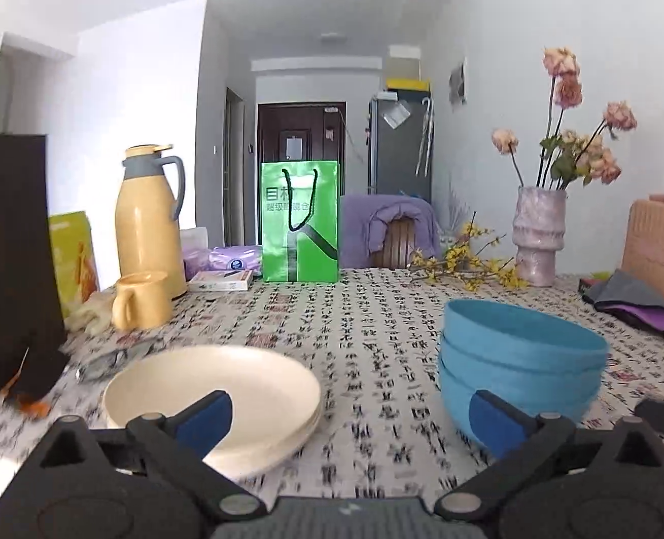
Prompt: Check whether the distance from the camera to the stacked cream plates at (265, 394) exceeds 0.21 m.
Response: Yep

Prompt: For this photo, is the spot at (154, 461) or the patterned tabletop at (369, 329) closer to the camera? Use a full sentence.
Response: Comparing the spot at (154, 461) with the patterned tabletop at (369, 329), the nearer to the camera is the spot at (154, 461).

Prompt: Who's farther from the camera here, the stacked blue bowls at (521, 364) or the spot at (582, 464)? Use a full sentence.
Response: As for the stacked blue bowls at (521, 364) and the spot at (582, 464), the farther away is the stacked blue bowls at (521, 364).

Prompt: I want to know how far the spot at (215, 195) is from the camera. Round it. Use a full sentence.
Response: Relative to the camera, the spot at (215, 195) sits at a depth of 3.5 m.

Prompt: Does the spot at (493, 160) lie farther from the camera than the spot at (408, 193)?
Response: Nope

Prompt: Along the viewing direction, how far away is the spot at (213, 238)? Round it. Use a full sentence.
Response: Looking through the camera, the spot at (213, 238) is about 3.5 m away.

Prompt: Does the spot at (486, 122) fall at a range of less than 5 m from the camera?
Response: Yep

